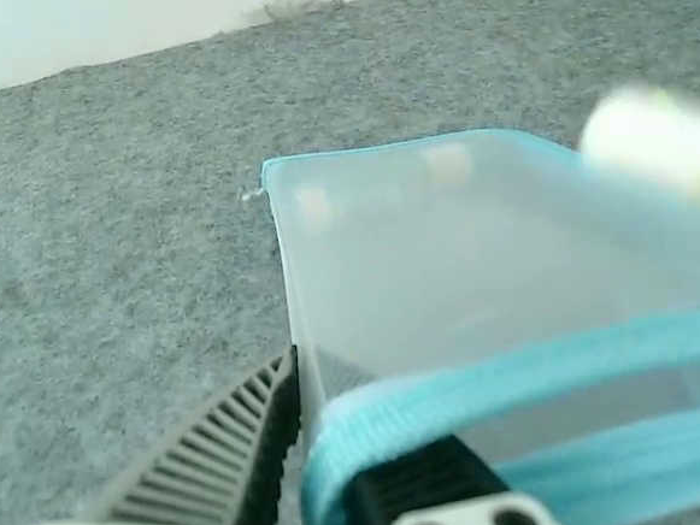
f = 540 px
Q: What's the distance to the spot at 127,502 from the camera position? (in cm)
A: 7.9
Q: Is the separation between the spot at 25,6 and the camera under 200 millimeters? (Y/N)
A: N
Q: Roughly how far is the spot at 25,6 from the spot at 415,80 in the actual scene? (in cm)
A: 25.3
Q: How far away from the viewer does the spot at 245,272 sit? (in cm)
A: 24.4
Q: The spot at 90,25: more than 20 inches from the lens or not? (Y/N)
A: N
